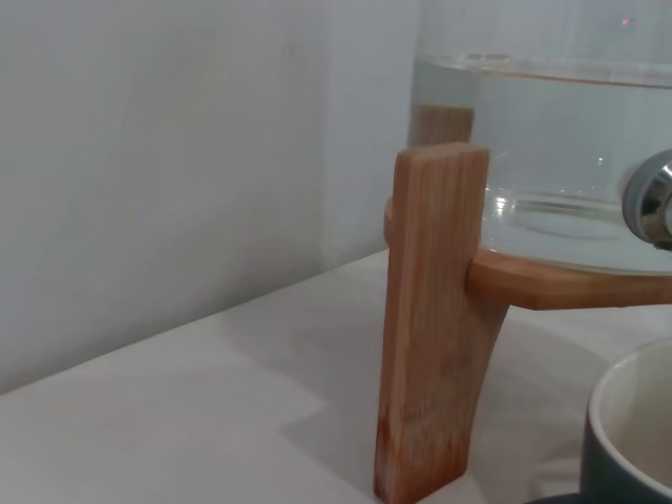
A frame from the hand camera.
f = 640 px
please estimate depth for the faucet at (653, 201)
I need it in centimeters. 20.7 cm.
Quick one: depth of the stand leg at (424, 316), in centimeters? 23.1 cm.
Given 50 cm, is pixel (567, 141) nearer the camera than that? Yes.
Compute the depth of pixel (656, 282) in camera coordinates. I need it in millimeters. 224 mm.
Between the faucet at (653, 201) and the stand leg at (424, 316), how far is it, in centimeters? 8.3 cm.
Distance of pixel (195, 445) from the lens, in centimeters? 29.0 cm.
